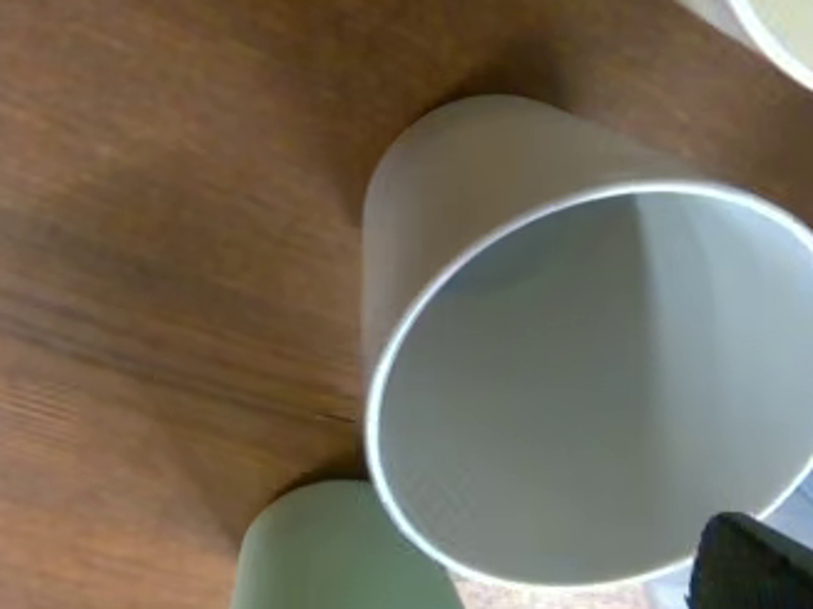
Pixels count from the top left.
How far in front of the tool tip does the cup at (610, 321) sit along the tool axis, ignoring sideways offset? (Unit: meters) About 0.085 meters.
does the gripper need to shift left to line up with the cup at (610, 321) No.
